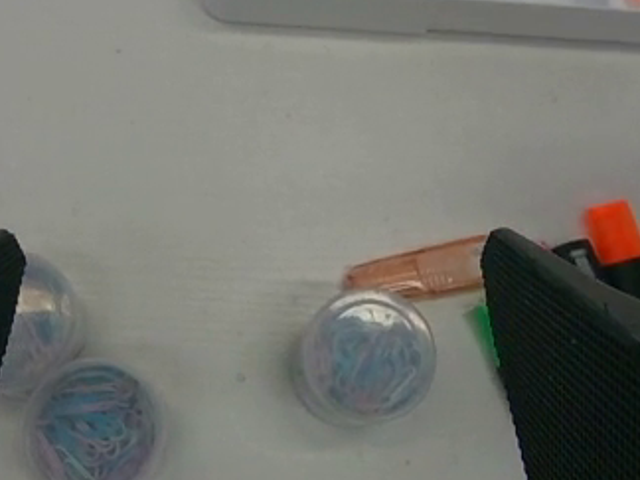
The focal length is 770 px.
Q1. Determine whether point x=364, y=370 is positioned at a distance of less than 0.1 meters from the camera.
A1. no

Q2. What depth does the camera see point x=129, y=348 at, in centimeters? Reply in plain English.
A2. The camera is separated from point x=129, y=348 by 38 centimeters.

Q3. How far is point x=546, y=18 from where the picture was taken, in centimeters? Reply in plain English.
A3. Point x=546, y=18 appears at a camera distance of 44 centimeters.

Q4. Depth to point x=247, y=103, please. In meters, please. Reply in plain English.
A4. Seen from the camera, point x=247, y=103 lies at a depth of 0.42 meters.

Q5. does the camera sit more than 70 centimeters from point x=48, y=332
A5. no

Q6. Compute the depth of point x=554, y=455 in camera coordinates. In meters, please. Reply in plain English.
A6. The camera sees point x=554, y=455 at a depth of 0.12 meters.

